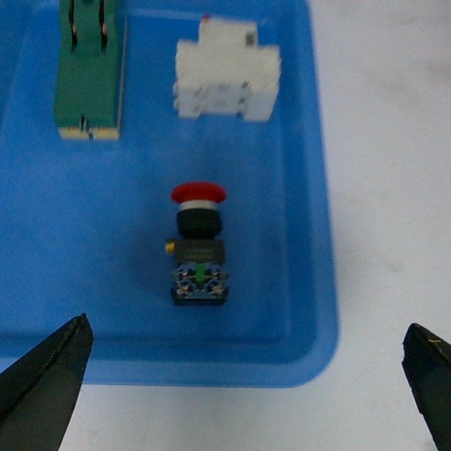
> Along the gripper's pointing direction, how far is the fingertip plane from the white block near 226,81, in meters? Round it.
About 0.22 m.
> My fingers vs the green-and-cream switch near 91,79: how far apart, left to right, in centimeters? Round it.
Roughly 9 cm left.
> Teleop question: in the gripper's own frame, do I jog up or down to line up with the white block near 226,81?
Go up.
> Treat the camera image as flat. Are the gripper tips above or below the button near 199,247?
The gripper tips appear below the button near 199,247 in the camera image.
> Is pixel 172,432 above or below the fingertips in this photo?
In the photo, pixel 172,432 is below the fingertips.
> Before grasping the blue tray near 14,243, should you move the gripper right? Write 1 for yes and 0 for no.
0
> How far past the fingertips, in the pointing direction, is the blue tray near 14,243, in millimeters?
Estimated 153 mm.
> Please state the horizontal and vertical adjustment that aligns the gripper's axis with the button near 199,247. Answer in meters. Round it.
Move the gripper 0.01 m left and 0.05 m down.
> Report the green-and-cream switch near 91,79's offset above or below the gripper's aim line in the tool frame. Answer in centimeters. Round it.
It's 3 cm up in the gripper's frame.
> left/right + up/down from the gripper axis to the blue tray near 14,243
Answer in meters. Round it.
Go 0.14 m left and 0.07 m down.
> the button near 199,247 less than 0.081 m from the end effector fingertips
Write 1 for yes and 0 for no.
0
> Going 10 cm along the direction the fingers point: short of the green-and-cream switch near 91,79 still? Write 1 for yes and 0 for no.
1
